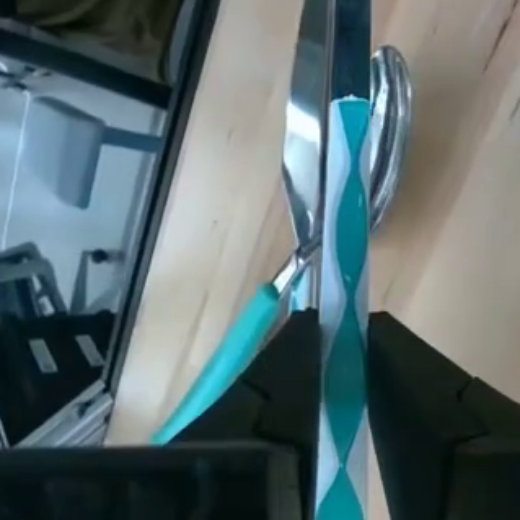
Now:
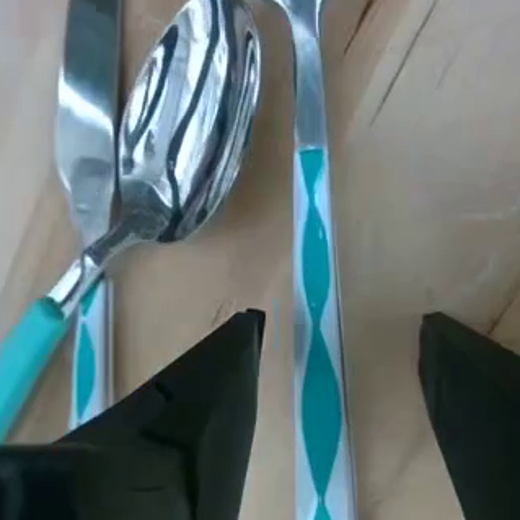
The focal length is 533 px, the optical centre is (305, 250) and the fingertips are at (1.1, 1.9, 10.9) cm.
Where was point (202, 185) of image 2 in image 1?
[375, 189]
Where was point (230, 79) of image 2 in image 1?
[389, 113]
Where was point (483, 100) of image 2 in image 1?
out of view
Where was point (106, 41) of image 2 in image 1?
[319, 68]
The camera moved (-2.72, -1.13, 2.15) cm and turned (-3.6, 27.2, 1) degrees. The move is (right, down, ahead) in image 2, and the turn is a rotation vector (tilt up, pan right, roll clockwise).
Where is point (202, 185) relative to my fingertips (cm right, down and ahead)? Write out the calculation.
Match in image 1: (375, 189)
Lens distortion: small
Without the rotation = (375, 189) rotated by (3.6, -27.2, -1) degrees = (112, 151)
Parallax in x = 112 - 202 = -90 px
Pixels from centre = 112 - 305 = -193 px
Depth = (focal length * move right - pixels from centre * move ahead) / parallax = (533 * (-2.72) - (-193) * 2.15) / (-90) = (-1449.76 - (-414.95)) / (-90) = -1034.81 / (-90) = 11.5 cm
Right of the camera = (x - centre x) * depth / focal length = (202 - 305) * 11.5 / 533 = -2.2 cm
Down from the camera = (y - centre y) * depth / focal length = (185 - 250) * 11.5 / 533 = -1.4 cm
From the fingertips = (right, down, depth) - fingertips = (-2.2, -1.4, 11.5) - (1.1, 1.9, 10.9) = (-3.3, -3.3, 0.6) cm
Between the fingers? no
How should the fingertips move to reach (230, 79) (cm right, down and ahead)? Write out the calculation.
Match in image 1: (389, 113)
Lens distortion: small
Without the rotation = (389, 113) rotated by (3.6, -27.2, -1) degrees = (125, 70)
Parallax in x = 125 - 230 = -105 px
Pixels from centre = 125 - 305 = -180 px
Depth = (focal length * move right - pixels from centre * move ahead) / parallax = (533 * (-2.72) - (-180) * 2.15) / (-105) = (-1449.76 - (-387)) / (-105) = -1062.76 / (-105) = 10.1 cm
Right of the camera = (x - centre x) * depth / focal length = (230 - 305) * 10.1 / 533 = -1.4 cm
Down from the camera = (y - centre y) * depth / focal length = (79 - 250) * 10.1 / 533 = -3.2 cm
From the fingertips = (right, down, depth) - fingertips = (-1.4, -3.2, 10.1) - (1.1, 1.9, 10.9) = (-2.5, -5.1, -0.8) cm
Between the fingers? no
